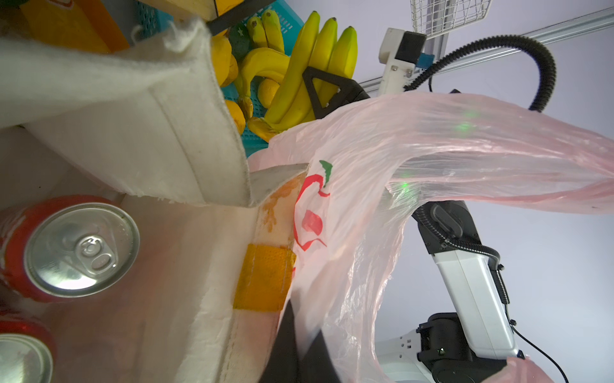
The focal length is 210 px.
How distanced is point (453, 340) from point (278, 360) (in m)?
0.42

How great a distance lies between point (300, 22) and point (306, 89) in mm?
255

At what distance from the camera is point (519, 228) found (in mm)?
603

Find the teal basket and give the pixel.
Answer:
[151, 20]

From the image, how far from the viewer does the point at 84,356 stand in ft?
0.54

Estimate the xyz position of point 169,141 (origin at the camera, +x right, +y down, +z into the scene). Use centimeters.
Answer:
(-6.1, -2.1, 9.9)

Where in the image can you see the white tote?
(116, 99)

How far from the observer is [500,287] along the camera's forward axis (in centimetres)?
28.4

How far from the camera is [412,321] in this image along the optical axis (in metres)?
0.73

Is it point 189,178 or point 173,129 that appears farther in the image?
point 189,178

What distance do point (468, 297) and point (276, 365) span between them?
33.6 centimetres

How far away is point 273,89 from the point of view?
0.45m

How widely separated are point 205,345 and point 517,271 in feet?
2.71

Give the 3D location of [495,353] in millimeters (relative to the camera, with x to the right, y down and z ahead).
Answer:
(268, 212, 297)

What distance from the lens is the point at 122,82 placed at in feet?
0.20

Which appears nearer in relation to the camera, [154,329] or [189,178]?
[189,178]

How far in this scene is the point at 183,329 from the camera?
0.14 m

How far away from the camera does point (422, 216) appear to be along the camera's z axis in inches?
10.02

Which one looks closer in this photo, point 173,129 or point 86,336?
point 173,129
